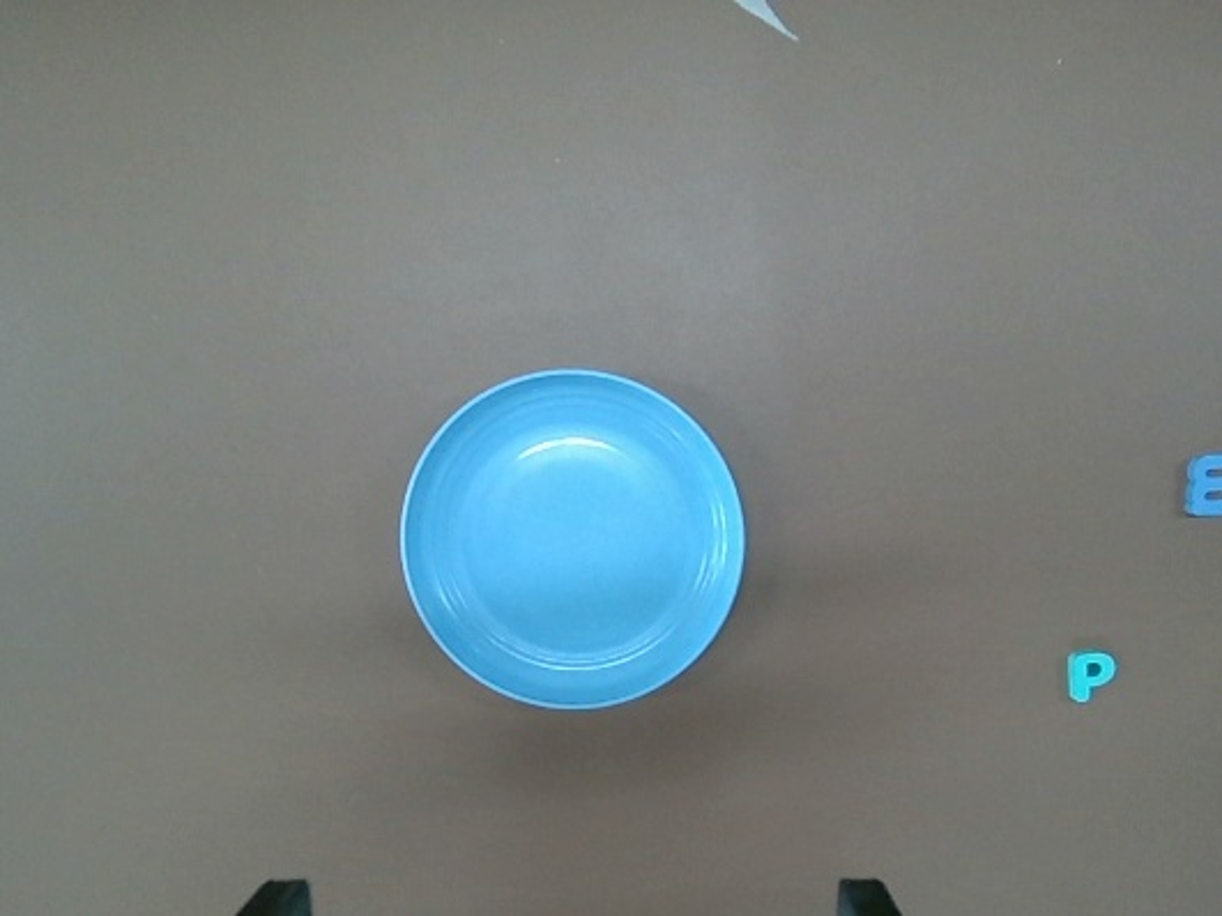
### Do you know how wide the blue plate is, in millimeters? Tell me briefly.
195 mm or so.

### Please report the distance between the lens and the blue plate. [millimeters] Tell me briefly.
It's roughly 528 mm from the lens.

